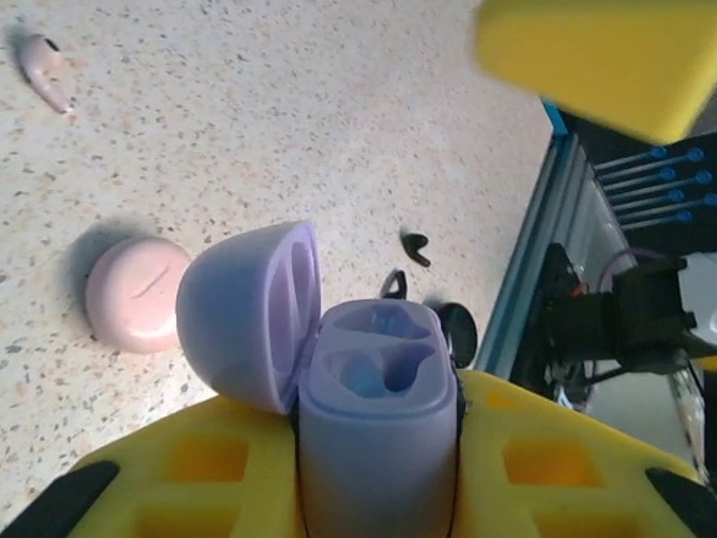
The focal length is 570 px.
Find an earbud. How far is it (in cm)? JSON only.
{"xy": [39, 54], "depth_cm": 22.5}
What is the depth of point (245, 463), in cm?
6.7
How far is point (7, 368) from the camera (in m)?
0.204
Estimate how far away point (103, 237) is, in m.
0.241
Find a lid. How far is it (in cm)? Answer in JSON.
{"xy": [247, 302], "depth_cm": 6.5}
